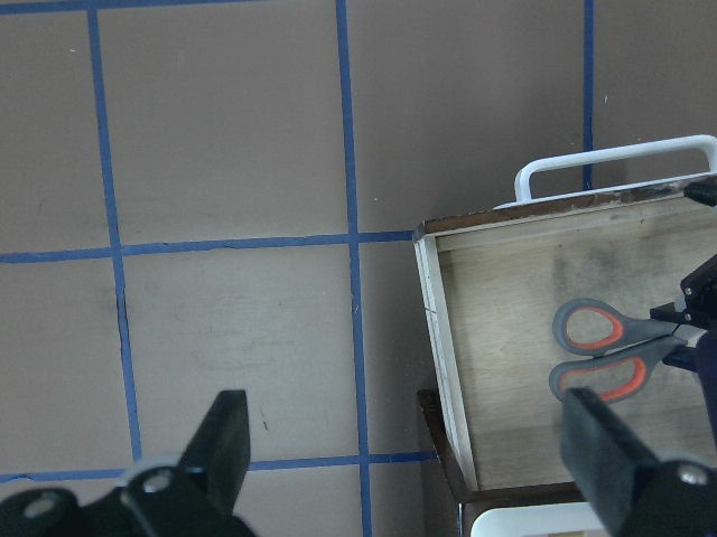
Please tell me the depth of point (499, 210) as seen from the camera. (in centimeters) 36.4
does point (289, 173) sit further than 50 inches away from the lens no
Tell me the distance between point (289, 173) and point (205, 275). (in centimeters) 13.4
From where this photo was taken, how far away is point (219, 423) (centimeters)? 12.3
